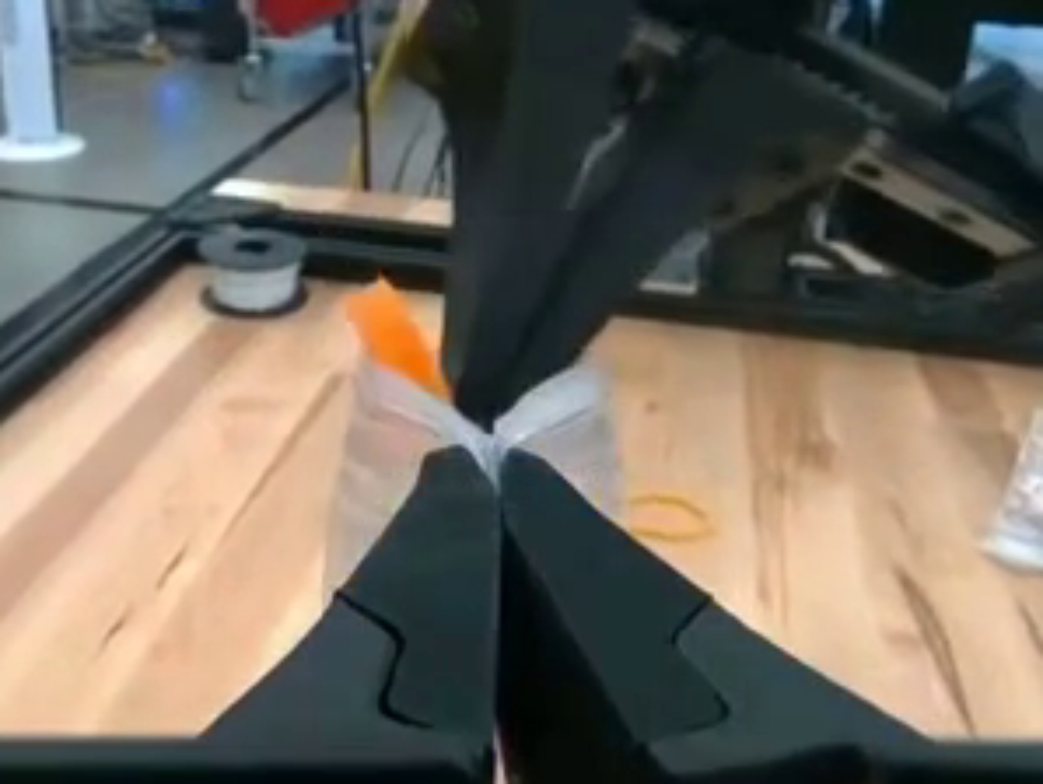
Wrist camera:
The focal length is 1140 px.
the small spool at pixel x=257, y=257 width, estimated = 2.1 inches
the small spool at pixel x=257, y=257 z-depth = 27.8 inches
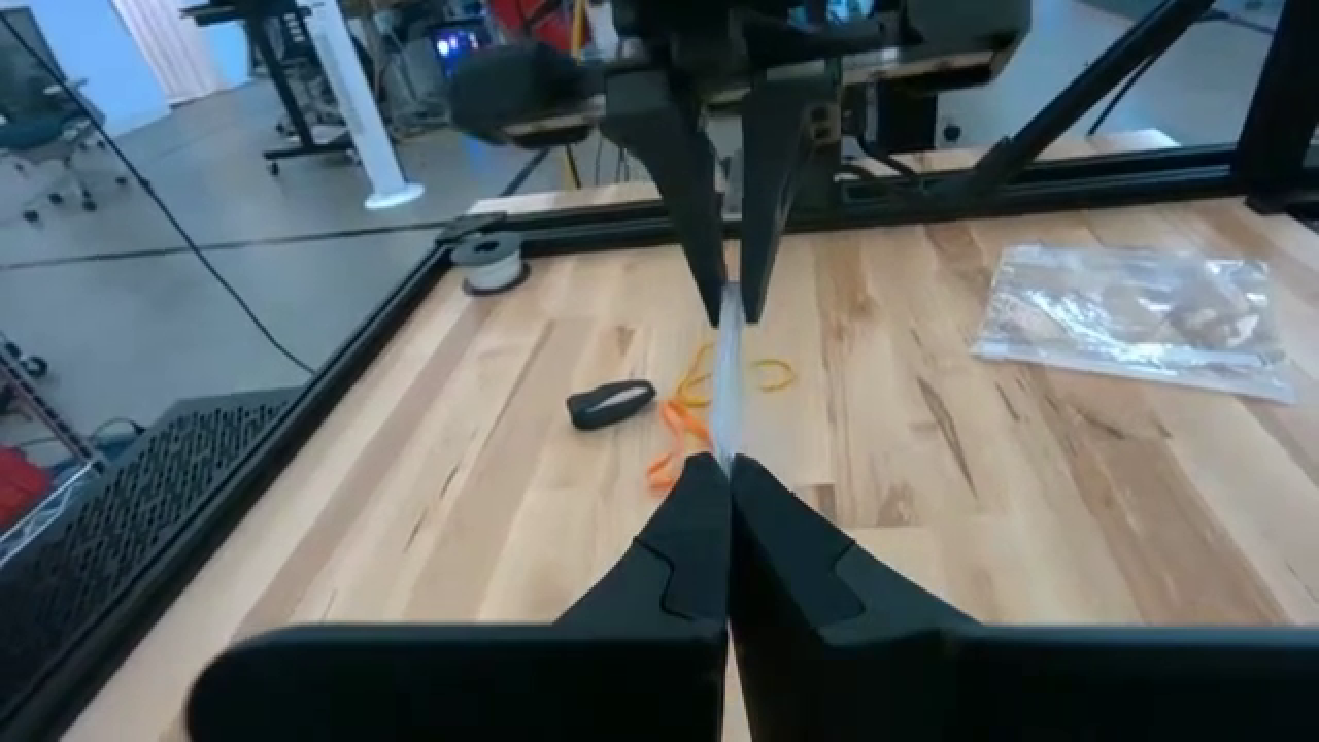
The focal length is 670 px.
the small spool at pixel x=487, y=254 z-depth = 24.6 inches
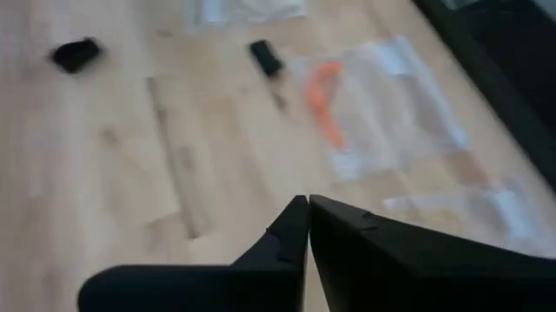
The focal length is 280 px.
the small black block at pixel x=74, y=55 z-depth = 12.7 inches
